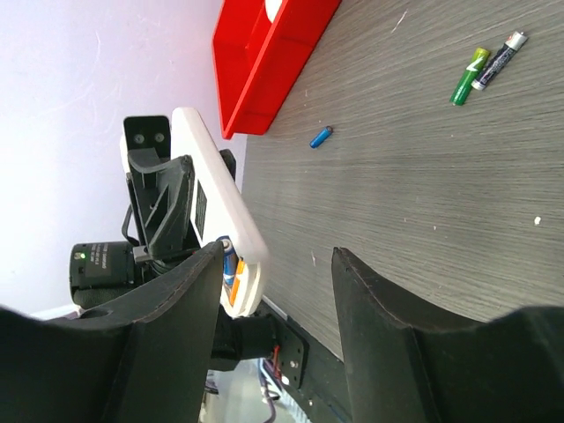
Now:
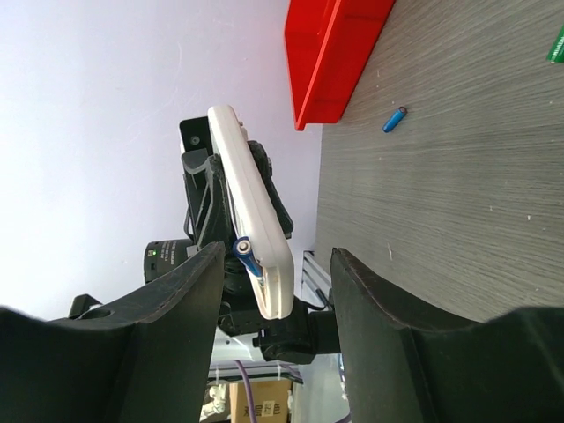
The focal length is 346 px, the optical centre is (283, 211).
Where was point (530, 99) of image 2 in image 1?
[437, 131]
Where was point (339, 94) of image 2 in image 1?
[268, 108]
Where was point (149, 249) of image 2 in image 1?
[76, 252]
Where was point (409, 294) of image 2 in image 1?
on the gripper
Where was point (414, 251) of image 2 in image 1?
hidden
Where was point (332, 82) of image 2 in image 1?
[262, 96]
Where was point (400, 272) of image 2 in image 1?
[323, 277]
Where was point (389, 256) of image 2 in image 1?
[312, 263]
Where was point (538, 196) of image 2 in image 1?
[441, 211]
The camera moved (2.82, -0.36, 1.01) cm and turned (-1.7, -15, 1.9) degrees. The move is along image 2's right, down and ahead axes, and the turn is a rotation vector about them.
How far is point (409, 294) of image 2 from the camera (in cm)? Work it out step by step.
Match in image 1: it moves with the camera, so can't triangulate
Estimated depth ≈ 9.2 cm
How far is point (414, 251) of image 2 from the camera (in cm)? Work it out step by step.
Match in image 1: hidden, so can't triangulate
Estimated depth ≈ 37.7 cm
